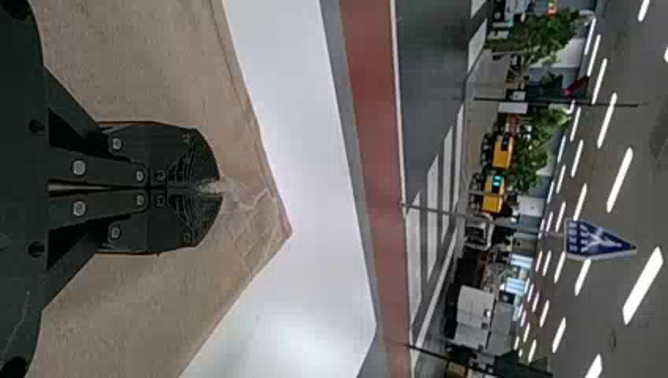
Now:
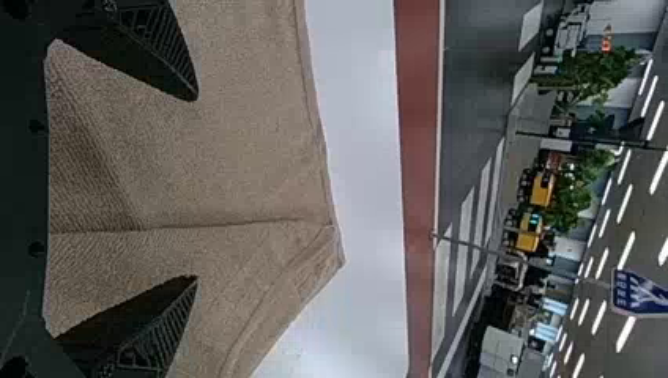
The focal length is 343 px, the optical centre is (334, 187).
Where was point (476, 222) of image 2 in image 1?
[443, 190]
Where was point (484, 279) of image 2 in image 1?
[455, 242]
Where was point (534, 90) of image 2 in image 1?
[489, 56]
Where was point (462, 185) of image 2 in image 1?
[426, 155]
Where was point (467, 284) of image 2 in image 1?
[439, 249]
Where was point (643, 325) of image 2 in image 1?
[596, 268]
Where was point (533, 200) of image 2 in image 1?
[495, 163]
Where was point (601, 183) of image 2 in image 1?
[555, 141]
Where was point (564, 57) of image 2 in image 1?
[515, 21]
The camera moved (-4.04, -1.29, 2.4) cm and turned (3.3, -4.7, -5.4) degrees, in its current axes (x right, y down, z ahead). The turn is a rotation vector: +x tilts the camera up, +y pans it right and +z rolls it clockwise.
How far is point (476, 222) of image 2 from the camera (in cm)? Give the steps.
Same point in image 1: (443, 190)
Lens distortion: small
Corrected for the turn = (443, 190) rotated by (-3.3, 4.7, 5.4) degrees = (473, 222)
Parallax in x = 473 − 476 = -3 px, too small to triangulate
Depth ≈ 523.9 cm
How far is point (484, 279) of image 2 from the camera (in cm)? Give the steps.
Same point in image 1: (455, 242)
Lens distortion: small
Corrected for the turn = (455, 242) rotated by (-3.3, 4.7, 5.4) degrees = (482, 278)
Parallax in x = 482 − 484 = -2 px, too small to triangulate
Depth ≈ 725.5 cm
